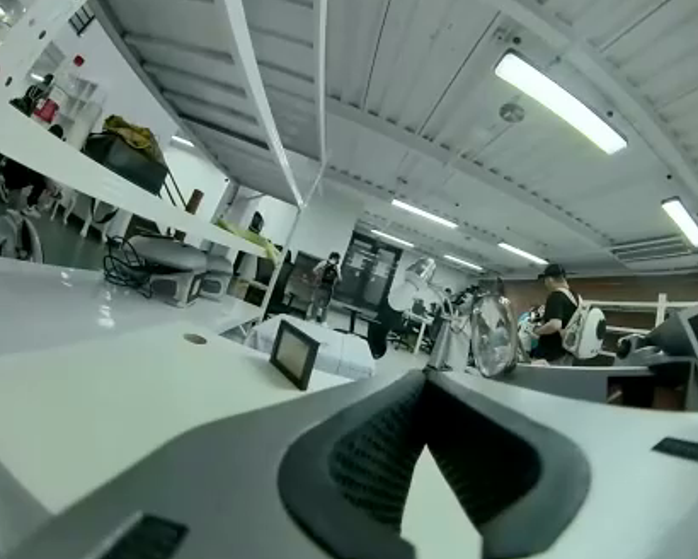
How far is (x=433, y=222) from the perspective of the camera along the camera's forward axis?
13.754ft

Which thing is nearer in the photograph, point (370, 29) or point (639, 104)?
point (639, 104)

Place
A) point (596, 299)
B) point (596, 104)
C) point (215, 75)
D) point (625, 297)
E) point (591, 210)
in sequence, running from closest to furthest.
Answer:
1. point (215, 75)
2. point (596, 104)
3. point (591, 210)
4. point (625, 297)
5. point (596, 299)

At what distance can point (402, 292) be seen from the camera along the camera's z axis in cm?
49.8

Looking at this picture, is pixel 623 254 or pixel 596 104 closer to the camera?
pixel 596 104

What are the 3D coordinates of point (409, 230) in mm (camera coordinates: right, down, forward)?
(1023, -833, 4278)

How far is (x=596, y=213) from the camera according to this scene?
7.707ft

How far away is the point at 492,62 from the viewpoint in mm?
1297

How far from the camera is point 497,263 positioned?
4142mm

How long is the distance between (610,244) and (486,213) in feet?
7.342

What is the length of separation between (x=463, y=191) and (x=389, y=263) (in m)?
1.839

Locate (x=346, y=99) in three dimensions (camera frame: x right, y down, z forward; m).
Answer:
(-0.125, -2.009, 2.522)

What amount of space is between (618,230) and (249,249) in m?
4.576

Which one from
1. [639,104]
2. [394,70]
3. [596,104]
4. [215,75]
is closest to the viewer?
[215,75]

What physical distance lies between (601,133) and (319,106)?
1914 mm

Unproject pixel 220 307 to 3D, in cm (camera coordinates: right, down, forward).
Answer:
(-75.6, 17.4, 152.9)

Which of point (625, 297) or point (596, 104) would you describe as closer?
point (596, 104)

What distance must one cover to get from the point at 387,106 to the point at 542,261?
3838 mm

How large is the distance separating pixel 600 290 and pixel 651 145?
11.531ft

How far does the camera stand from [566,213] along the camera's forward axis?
8.842ft

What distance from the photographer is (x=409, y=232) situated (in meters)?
4.279

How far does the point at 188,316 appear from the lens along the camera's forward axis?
111.9cm

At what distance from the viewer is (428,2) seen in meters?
1.080
